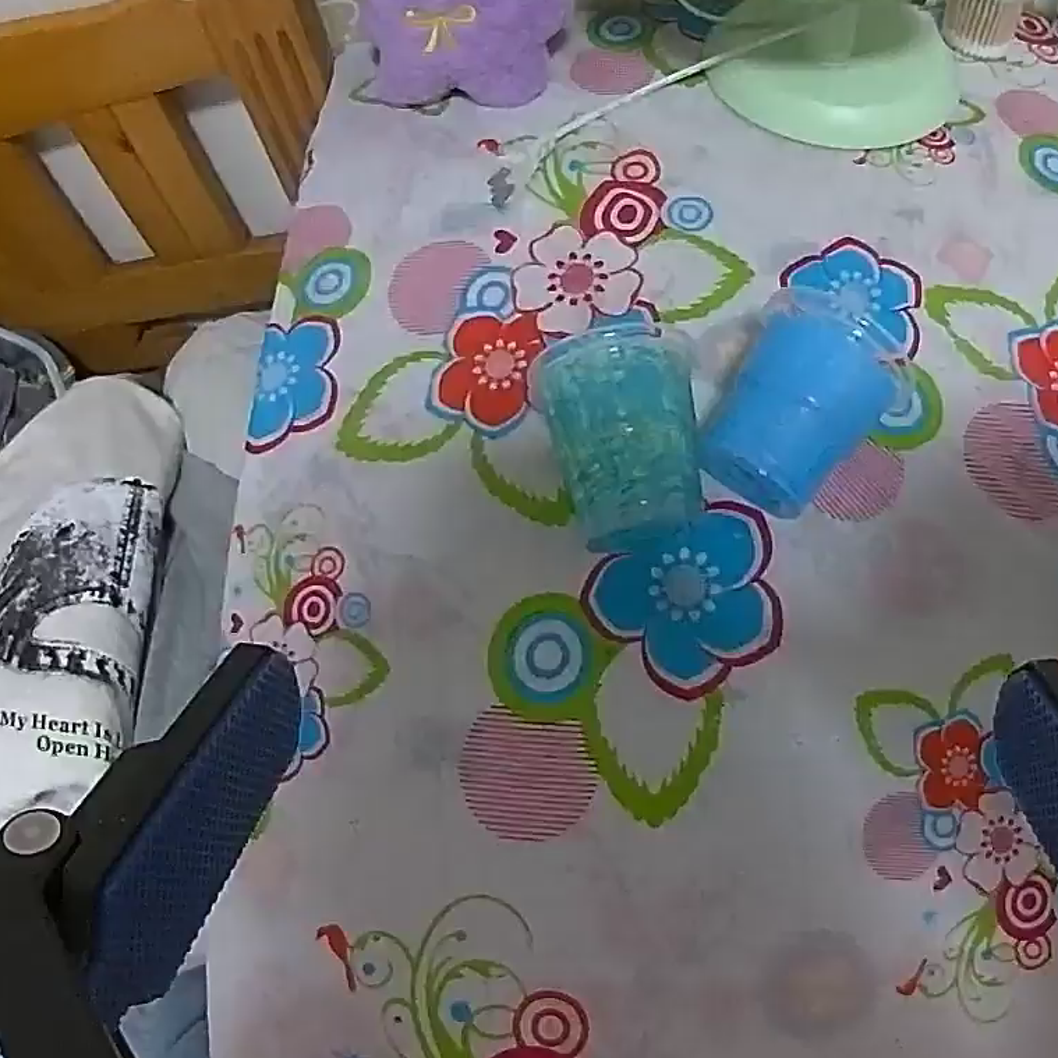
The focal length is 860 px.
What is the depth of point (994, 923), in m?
0.284
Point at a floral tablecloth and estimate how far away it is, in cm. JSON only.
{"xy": [634, 902], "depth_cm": 30.0}
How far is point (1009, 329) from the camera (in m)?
0.431
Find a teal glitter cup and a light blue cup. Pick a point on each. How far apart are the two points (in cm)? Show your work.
Teal glitter cup: at (621, 435), depth ≈ 34.3 cm
Light blue cup: at (795, 414), depth ≈ 34.7 cm
Gap in the image plane ≈ 7.1 cm
Depth gap = 34.7 − 34.3 = 0.4 cm
Total distance = √(gap in the image plane² + depth gap²) = √(7.1² + 0.4²) = 7.1 cm
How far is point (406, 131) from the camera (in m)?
0.531
